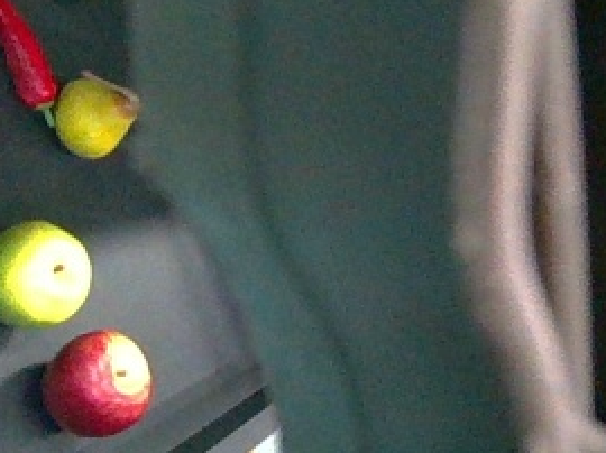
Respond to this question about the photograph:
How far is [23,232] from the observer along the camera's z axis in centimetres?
66.2

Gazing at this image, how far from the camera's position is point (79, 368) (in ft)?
2.208

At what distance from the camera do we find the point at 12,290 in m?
0.646

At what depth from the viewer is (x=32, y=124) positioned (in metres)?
0.783

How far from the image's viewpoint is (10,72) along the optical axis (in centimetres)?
77.9

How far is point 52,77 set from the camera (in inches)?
31.23
